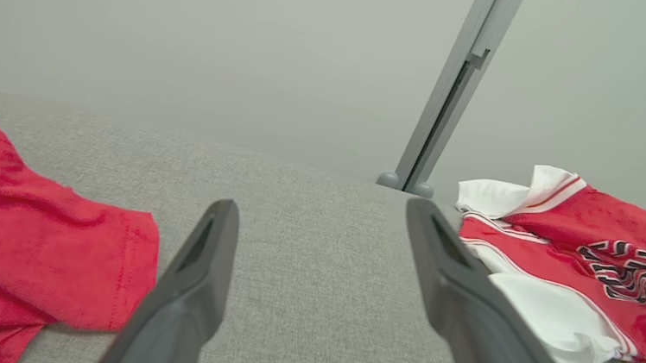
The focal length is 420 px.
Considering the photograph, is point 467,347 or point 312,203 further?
point 312,203

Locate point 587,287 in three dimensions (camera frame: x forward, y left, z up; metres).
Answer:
(0.368, -0.236, -0.095)

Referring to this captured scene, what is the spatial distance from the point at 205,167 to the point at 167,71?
0.401 metres

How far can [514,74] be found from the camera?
70.3cm

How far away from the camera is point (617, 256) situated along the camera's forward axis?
1.278 feet

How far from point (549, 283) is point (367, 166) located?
1.573ft

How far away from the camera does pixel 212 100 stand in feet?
2.372

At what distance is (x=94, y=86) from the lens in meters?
0.709

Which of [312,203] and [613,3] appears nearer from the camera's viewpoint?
[312,203]

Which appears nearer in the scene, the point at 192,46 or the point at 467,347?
the point at 467,347

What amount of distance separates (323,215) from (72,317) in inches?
7.95

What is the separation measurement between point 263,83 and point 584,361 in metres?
0.586

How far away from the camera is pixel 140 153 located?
35.8cm

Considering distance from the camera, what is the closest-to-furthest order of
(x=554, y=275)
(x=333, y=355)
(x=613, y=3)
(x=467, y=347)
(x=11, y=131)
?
1. (x=467, y=347)
2. (x=333, y=355)
3. (x=11, y=131)
4. (x=554, y=275)
5. (x=613, y=3)

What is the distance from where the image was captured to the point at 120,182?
312 millimetres

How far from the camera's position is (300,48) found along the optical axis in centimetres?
68.3

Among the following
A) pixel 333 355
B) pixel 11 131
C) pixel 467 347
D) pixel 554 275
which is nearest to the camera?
pixel 467 347

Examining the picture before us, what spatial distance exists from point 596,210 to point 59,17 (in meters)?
0.784

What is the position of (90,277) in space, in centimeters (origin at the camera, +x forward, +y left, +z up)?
(20.8, 11.4, -4.7)

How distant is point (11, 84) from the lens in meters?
0.703

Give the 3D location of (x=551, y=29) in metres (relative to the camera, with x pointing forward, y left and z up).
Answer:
(0.666, -0.368, 0.245)

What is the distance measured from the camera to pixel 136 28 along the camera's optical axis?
66.3cm

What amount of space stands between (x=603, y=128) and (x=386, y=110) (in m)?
0.397
